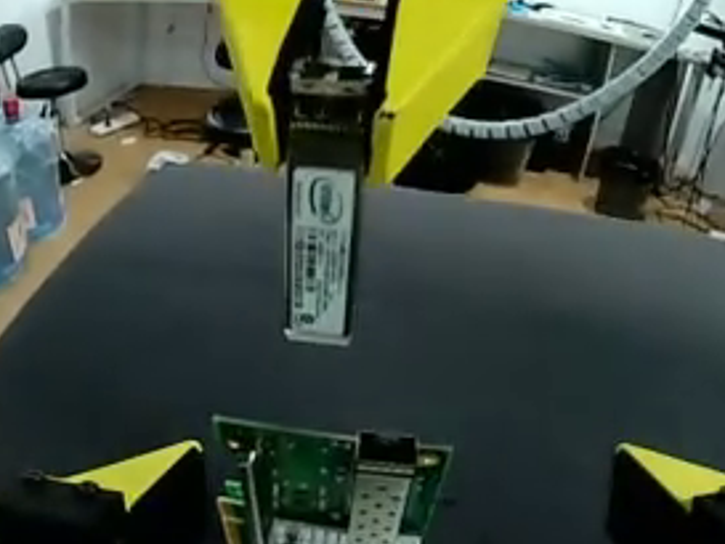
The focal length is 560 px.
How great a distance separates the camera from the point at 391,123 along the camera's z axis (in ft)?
0.365

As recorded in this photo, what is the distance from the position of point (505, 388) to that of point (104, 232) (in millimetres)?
371

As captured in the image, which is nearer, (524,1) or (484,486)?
(484,486)

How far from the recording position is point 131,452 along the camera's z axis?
29.5cm

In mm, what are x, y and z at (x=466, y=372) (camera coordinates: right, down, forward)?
(71, 70, 377)

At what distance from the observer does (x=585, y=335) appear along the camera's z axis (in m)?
0.418

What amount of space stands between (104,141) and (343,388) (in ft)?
8.282

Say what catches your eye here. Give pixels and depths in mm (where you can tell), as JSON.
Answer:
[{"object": "optical module", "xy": [320, 240]}, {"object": "green card", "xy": [333, 524], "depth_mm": 162}]

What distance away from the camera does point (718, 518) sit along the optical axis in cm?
7.4

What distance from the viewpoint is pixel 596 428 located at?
13.30 inches

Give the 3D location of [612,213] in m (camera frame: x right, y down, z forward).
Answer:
(1.090, -0.251, 2.267)

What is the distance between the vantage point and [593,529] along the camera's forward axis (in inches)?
10.79

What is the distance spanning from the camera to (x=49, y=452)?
0.284 metres

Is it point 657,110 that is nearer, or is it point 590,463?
point 590,463

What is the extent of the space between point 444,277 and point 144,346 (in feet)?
0.813

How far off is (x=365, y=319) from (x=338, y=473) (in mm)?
263

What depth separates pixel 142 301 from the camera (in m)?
0.406

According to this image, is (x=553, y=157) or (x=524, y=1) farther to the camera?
(x=553, y=157)
